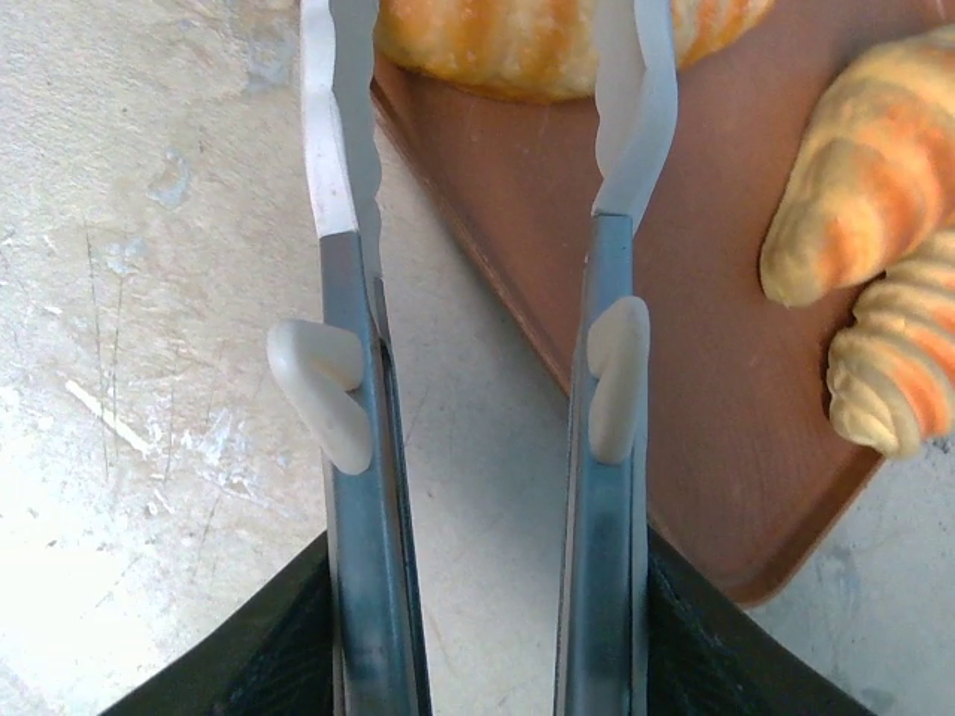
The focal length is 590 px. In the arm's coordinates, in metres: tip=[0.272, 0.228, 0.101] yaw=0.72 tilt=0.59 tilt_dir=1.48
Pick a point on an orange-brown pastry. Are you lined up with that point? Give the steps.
Orange-brown pastry: pixel (890, 381)
Going straight down, the gripper lands at: (486, 553)
Error right in the image ~ 0.207 m
Error up in the image ~ 0.007 m
Image right, in the arm's axes = (cos(yaw), sin(yaw)) = (cos(0.72), sin(0.72)) = (0.752, 0.659)
Image up, in the arm's axes = (-sin(yaw), cos(yaw)) = (-0.659, 0.752)
Move = error right * image right + error up * image up = 0.207 * (0.752, 0.659) + 0.007 * (-0.659, 0.752) = (0.151, 0.142) m
New position = tip + move = (0.272, 0.228) + (0.151, 0.142) = (0.423, 0.370) m
Distance to move = sqrt(0.151**2 + 0.142**2) = 0.207 m
Lined up (within 0.02 m)? 0.207 >= 0.02, so no
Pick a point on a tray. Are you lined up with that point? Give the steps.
Tray: pixel (754, 476)
Going straight down, the gripper lands at: (486, 553)
Error right in the image ~ 0.169 m
Error up in the image ~ -0.035 m (as if seen from straight overhead; perspective puts the point's pixel above the landing spot)
Image right, in the arm's axes = (cos(yaw), sin(yaw)) = (cos(0.72), sin(0.72)) = (0.752, 0.659)
Image up, in the arm's axes = (-sin(yaw), cos(yaw)) = (-0.659, 0.752)
Move = error right * image right + error up * image up = 0.169 * (0.752, 0.659) + (-0.035) * (-0.659, 0.752) = (0.150, 0.085) m
New position = tip + move = (0.272, 0.228) + (0.150, 0.085) = (0.422, 0.313) m
Distance to move = sqrt(0.150**2 + 0.085**2) = 0.172 m
Lined up (within 0.02 m)? 0.172 >= 0.02, so no
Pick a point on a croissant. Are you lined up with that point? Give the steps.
Croissant: pixel (870, 187)
Going straight down, the gripper lands at: (486, 553)
Error right in the image ~ 0.185 m
Error up in the image ~ 0.082 m
Image right, in the arm's axes = (cos(yaw), sin(yaw)) = (cos(0.72), sin(0.72)) = (0.752, 0.659)
Image up, in the arm's axes = (-sin(yaw), cos(yaw)) = (-0.659, 0.752)
Move = error right * image right + error up * image up = 0.185 * (0.752, 0.659) + 0.082 * (-0.659, 0.752) = (0.085, 0.184) m
New position = tip + move = (0.272, 0.228) + (0.085, 0.184) = (0.357, 0.412) m
Distance to move = sqrt(0.085**2 + 0.184**2) = 0.203 m
Lined up (within 0.02 m)? 0.203 >= 0.02, so no
